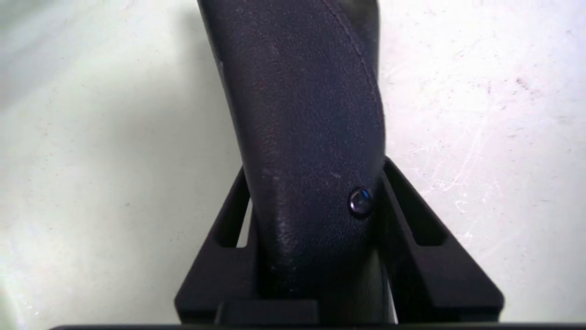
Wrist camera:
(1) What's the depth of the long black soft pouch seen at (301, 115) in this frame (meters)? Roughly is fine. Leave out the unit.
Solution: 0.10
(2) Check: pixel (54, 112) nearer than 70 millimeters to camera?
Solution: No
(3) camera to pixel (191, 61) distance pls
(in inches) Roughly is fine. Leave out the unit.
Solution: 6
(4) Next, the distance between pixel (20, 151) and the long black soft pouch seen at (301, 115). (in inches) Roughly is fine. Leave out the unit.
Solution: 6
